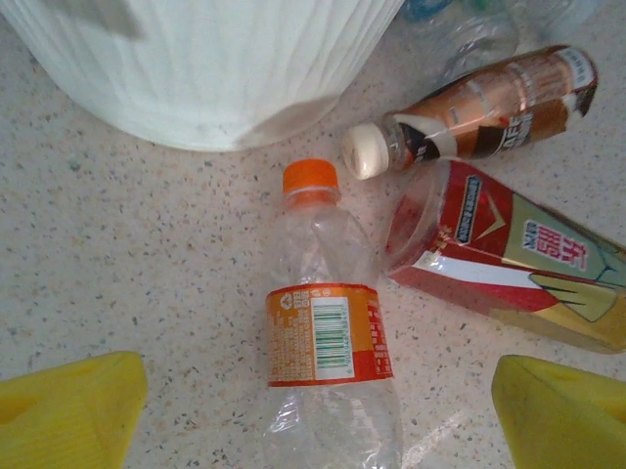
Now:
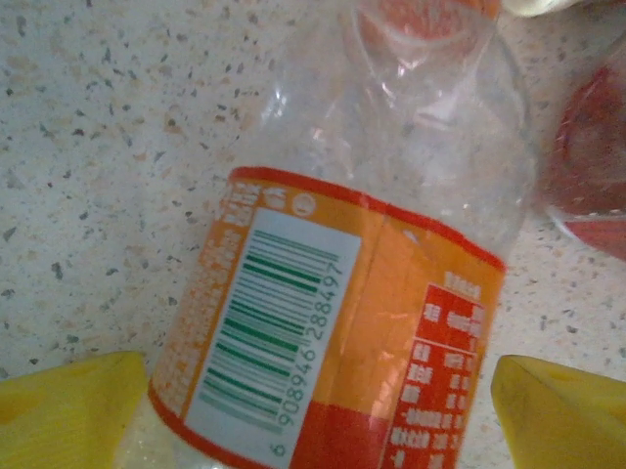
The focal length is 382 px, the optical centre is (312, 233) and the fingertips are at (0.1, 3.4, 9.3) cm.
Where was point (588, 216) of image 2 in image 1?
[396, 270]
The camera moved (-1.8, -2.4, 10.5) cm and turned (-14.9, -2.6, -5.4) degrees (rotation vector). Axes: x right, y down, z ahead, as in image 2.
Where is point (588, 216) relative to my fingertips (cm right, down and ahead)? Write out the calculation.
In image 1: (396, 270)
Lens distortion: small
With the camera's turn undone = (396, 270) rotated by (14.9, 2.6, 5.4) degrees = (416, 179)
Disparity in x = 416 - 588 = -172 px
Pixels from centre = 416 - 312 = 104 px
Depth = (focal length · move right - pixels from centre · move ahead) / disparity = (382 · (-1.8) - 104 · 10.5) / (-172) = (-687.6 - 1092) / (-172) = -1779.6 / (-172) = 10.3 cm
Right of the camera = (x - centre x) · depth / focal length = (588 - 312) · 10.3 / 382 = 7.4 cm
Down from the camera = (y - centre y) · depth / focal length = (216 - 233) · 10.3 / 382 = -0.5 cm
Offset = (right, down, depth) - fingertips = (7.4, -0.5, 10.3) - (0.1, 3.4, 9.3) = (7.3, -3.9, 1.0) cm
Between the fingers? no
